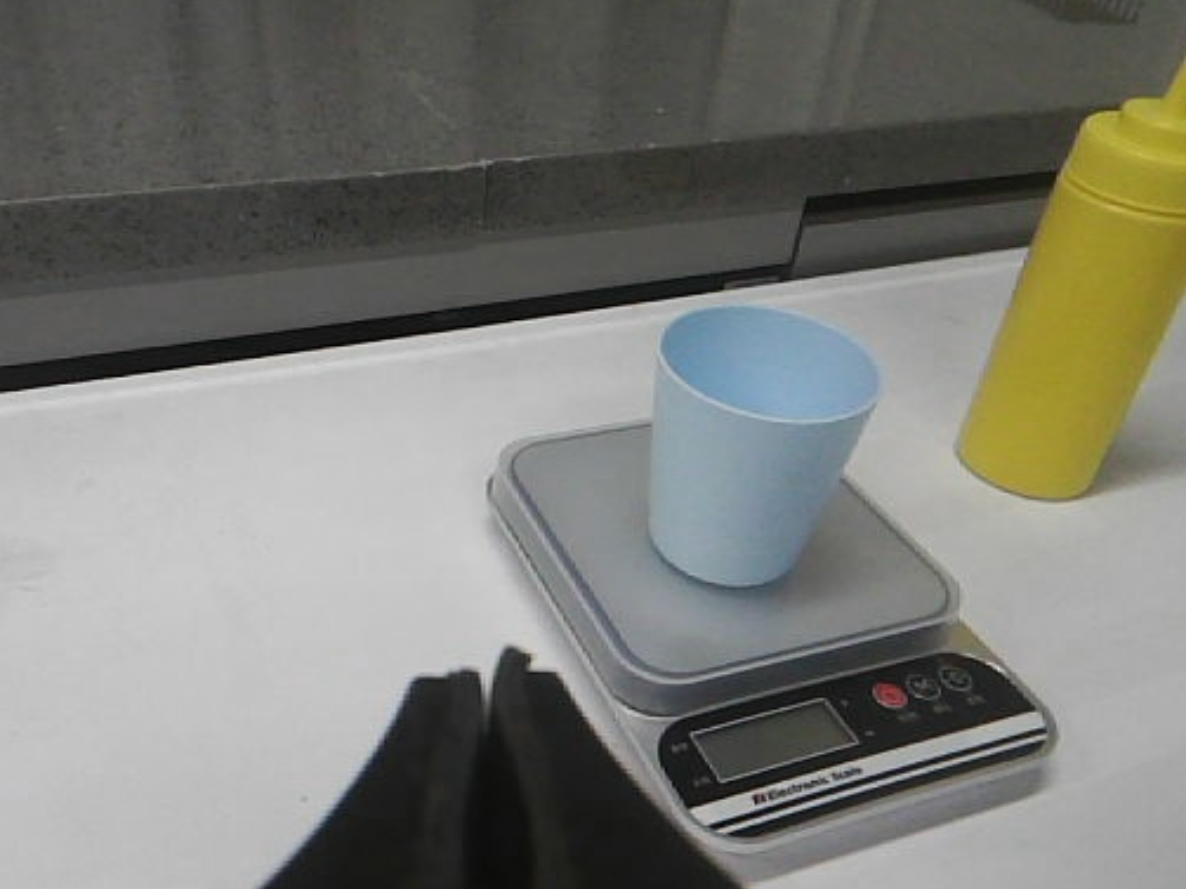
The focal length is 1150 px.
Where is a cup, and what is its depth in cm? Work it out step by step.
Position in the image: (767, 394)
Edge pixels: (733, 586), (779, 310)
Size in the image = √((779 − 733)² + (586 − 310)²) = 280 px
Physical size ≈ 10.2 cm
Depth = focal length × physical size / size in the image = 1150 × 10.2 / 280 = 41.9 cm
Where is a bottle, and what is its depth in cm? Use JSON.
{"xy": [1137, 199], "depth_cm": 43.9}
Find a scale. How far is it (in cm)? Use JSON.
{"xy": [814, 713], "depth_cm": 39.7}
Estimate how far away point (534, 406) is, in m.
0.579
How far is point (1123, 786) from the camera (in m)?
0.406
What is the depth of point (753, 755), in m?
0.381
